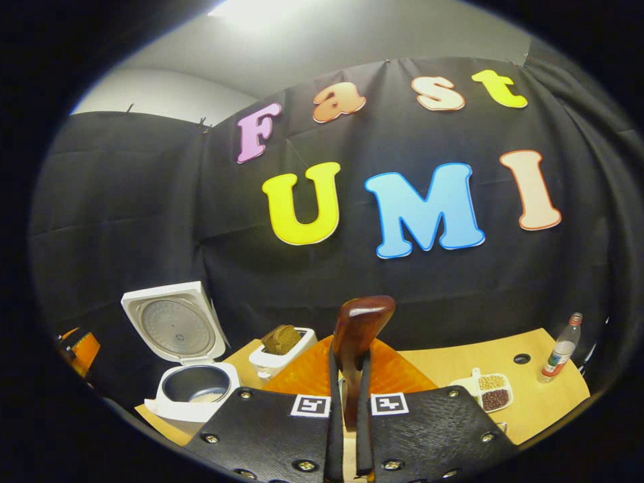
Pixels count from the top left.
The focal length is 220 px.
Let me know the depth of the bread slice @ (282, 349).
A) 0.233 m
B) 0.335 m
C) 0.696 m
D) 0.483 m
D
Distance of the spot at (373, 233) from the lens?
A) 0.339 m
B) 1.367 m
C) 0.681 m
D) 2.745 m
C
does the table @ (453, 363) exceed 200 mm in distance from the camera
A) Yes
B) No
A
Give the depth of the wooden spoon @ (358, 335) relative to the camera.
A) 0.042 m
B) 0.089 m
B
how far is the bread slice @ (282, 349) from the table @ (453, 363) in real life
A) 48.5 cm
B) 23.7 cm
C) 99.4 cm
A
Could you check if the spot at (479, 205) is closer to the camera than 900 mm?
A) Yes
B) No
A
